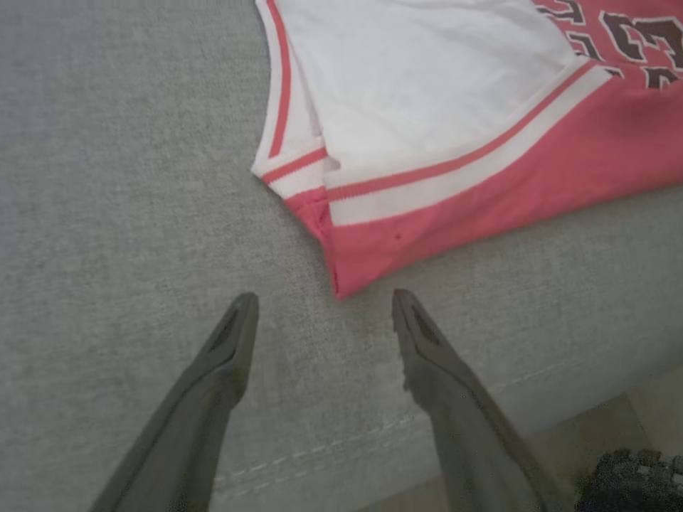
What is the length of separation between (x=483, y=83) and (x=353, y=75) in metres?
0.06

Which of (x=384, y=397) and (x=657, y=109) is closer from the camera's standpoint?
(x=384, y=397)

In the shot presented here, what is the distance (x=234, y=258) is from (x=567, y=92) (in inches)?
6.25

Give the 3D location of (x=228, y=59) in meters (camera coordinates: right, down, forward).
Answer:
(-0.044, -0.076, 0.135)

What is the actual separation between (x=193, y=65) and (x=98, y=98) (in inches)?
1.40

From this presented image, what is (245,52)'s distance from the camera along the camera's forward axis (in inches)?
5.43

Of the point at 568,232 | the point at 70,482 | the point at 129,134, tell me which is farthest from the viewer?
the point at 568,232

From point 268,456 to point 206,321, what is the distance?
0.05 m

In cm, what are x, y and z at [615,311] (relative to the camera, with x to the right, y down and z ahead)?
(12.8, 2.6, 16.5)

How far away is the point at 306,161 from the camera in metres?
0.12

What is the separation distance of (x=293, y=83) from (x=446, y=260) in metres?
0.09

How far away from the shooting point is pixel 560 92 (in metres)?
0.16

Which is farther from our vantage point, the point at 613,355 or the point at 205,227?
the point at 613,355

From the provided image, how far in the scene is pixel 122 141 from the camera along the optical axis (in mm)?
113

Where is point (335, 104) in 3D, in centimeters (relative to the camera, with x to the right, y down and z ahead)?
(-0.2, -5.8, 13.6)

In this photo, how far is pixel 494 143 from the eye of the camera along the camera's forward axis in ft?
0.47

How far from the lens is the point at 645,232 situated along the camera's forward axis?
18.0cm

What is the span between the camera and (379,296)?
12.6 cm

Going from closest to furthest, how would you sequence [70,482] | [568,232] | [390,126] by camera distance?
[70,482], [390,126], [568,232]

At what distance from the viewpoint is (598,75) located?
16.0 centimetres

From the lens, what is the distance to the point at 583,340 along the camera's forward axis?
156 millimetres

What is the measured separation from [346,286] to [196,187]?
6.0 centimetres

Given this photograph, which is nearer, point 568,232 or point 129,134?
point 129,134
